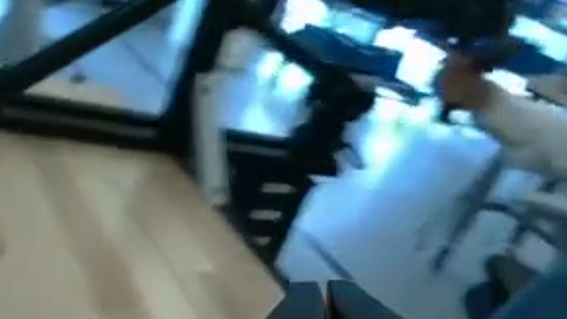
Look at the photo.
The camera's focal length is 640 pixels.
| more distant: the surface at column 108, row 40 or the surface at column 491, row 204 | The surface at column 491, row 204 |
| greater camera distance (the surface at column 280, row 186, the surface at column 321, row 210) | The surface at column 321, row 210 |
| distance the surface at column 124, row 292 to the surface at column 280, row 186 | 0.446 metres |
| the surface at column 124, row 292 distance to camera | 0.473 metres |
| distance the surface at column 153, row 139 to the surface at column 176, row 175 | 0.062 metres |
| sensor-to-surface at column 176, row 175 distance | 0.714 metres |
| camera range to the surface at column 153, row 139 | 0.746 metres |
